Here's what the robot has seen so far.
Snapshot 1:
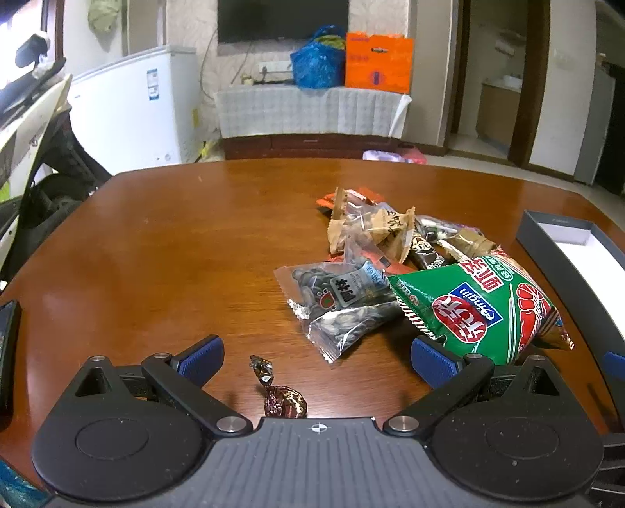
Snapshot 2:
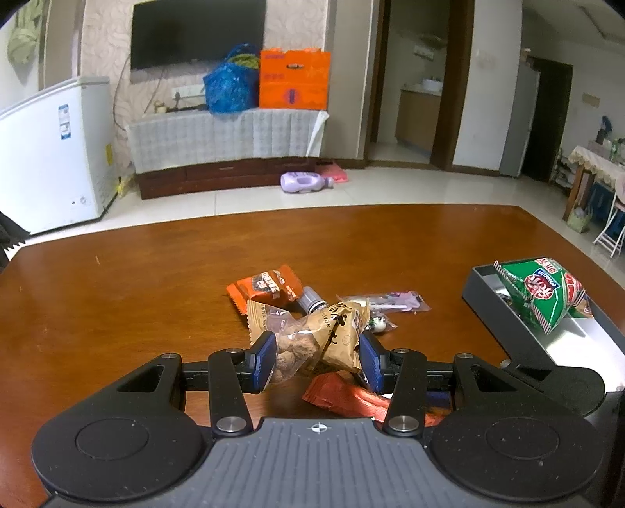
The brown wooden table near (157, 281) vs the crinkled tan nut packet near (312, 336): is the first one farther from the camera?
yep
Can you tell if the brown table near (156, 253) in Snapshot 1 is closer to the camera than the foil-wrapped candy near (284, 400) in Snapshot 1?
nope
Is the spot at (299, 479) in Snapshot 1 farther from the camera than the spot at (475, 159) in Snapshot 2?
nope
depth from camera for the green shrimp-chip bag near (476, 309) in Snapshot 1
14.9 cm
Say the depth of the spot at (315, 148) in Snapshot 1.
188.0 cm
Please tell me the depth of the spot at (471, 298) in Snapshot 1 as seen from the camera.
15.4 cm
